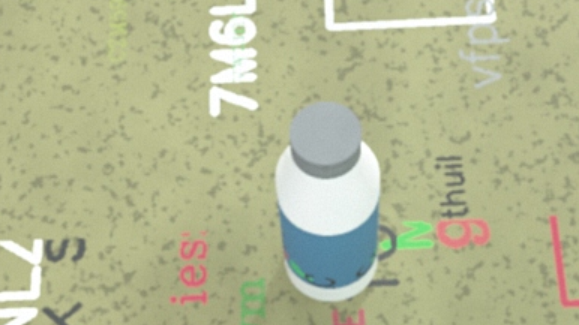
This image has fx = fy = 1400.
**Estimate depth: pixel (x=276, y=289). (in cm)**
I'd say 68.0 centimeters.

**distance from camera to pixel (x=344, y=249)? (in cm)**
Roughly 62.6 centimeters from the viewpoint.

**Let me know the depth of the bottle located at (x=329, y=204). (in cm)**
Depth: 59.4 centimeters.

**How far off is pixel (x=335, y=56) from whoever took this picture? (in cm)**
74.3 centimeters from the camera.

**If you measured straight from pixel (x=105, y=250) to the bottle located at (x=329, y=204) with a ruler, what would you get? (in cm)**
approx 14.9 centimeters

